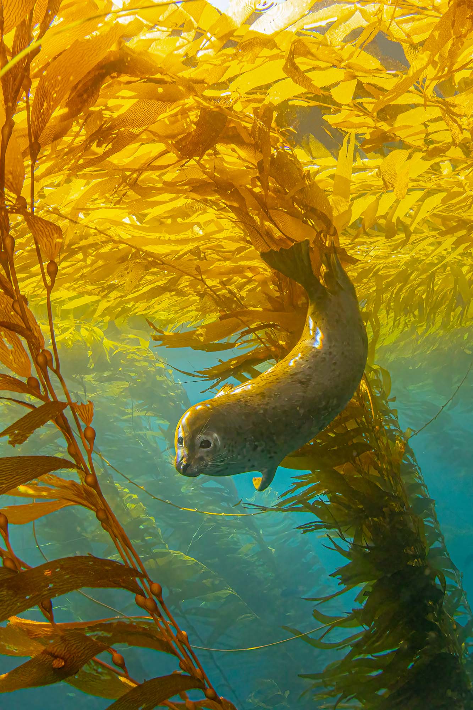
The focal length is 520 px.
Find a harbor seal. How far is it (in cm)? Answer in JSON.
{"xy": [283, 384], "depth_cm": 209.0}
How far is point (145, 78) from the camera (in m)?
2.421
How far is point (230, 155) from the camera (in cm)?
279.9
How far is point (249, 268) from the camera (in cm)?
310.3
